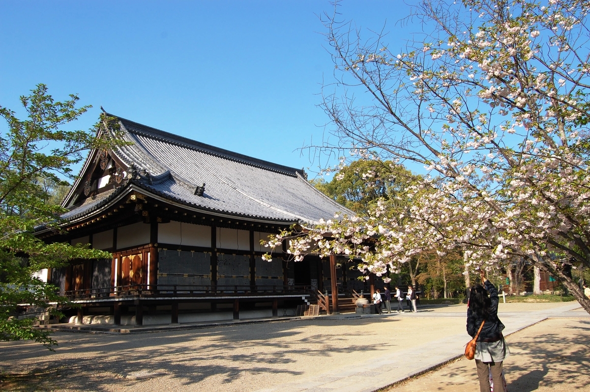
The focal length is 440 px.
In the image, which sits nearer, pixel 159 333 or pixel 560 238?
pixel 560 238

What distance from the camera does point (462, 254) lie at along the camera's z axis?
8336mm

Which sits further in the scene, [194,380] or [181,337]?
[181,337]

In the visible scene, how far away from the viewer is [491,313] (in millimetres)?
5527

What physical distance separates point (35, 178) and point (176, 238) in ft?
31.0

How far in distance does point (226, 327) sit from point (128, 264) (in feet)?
16.2

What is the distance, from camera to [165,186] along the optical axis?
64.2 feet

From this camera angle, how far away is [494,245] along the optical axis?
583 cm

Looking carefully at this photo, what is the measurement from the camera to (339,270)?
2625 cm

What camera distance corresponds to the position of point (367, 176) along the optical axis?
300 inches

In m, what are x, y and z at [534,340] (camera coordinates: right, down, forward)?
(5.70, 3.44, 10.56)

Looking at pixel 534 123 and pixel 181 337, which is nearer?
pixel 534 123

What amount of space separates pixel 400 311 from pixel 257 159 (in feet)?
47.1

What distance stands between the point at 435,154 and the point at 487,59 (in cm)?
135

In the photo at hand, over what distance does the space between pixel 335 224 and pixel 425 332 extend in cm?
796

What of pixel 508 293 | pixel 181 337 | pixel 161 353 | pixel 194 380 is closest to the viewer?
pixel 194 380

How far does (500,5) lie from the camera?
588cm

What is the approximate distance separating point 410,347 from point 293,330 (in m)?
5.41

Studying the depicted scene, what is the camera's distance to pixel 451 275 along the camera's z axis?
119ft

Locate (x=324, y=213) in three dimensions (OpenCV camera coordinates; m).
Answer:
(1.81, 1.11, 27.55)

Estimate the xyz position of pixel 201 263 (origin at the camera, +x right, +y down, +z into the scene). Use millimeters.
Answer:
(-3859, 2765, 18312)

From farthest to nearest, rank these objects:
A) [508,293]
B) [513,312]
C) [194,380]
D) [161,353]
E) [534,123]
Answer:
[508,293]
[513,312]
[161,353]
[194,380]
[534,123]

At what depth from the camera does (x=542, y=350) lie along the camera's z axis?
9.09 m
